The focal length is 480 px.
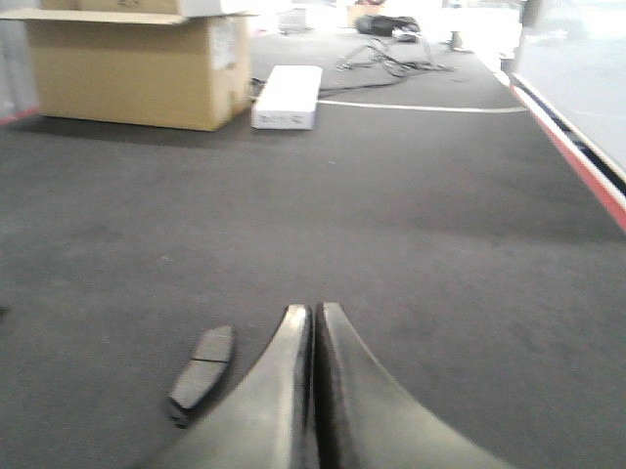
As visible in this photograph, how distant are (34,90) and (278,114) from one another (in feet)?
1.94

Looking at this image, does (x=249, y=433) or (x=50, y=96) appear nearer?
(x=249, y=433)

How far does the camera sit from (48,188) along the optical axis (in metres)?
0.82

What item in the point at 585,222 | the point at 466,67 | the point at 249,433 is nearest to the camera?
the point at 249,433

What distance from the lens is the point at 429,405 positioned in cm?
41.3

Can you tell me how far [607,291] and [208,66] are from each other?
2.785 ft

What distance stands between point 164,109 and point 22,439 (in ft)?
2.79

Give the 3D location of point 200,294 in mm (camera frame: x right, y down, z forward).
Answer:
(-127, 85, 548)

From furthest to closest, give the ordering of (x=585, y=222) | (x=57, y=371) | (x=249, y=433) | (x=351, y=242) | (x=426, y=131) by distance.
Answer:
1. (x=426, y=131)
2. (x=585, y=222)
3. (x=351, y=242)
4. (x=57, y=371)
5. (x=249, y=433)

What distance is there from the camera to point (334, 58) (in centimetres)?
215.7

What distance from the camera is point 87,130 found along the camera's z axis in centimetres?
112.2

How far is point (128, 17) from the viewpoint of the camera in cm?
98.4

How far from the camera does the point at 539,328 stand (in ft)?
1.64

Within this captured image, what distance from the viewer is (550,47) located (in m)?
1.35

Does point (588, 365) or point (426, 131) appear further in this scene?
point (426, 131)

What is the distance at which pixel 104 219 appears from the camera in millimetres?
713

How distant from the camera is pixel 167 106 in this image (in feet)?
3.63

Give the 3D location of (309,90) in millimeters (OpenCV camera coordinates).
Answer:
(-8, -342, 1288)

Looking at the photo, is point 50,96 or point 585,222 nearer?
point 585,222

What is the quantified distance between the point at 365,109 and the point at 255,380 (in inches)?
50.30

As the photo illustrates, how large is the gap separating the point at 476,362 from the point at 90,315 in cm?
39.3

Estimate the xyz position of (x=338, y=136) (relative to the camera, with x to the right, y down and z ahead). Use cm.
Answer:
(5.9, -18.7, 109.6)

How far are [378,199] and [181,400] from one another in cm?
47.6
